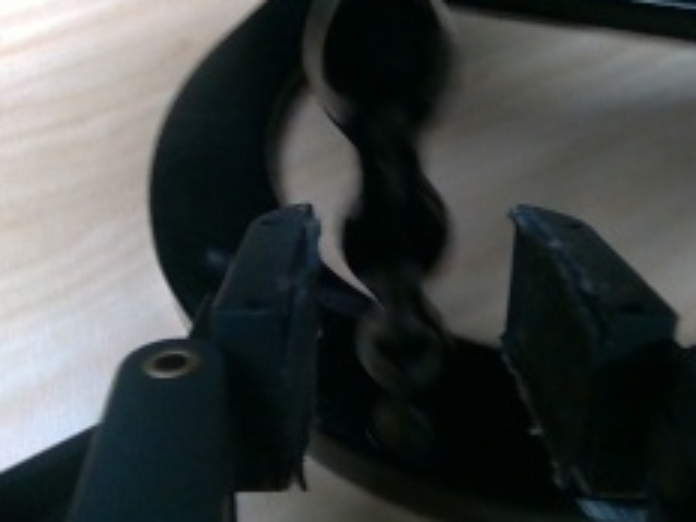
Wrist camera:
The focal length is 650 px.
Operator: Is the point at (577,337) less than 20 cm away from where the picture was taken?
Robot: yep
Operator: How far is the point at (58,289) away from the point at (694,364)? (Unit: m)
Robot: 0.178
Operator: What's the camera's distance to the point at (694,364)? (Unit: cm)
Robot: 7.1
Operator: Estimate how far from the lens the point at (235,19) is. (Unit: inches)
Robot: 11.4
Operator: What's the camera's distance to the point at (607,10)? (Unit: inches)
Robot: 10.1
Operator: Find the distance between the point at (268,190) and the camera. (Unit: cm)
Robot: 20.6
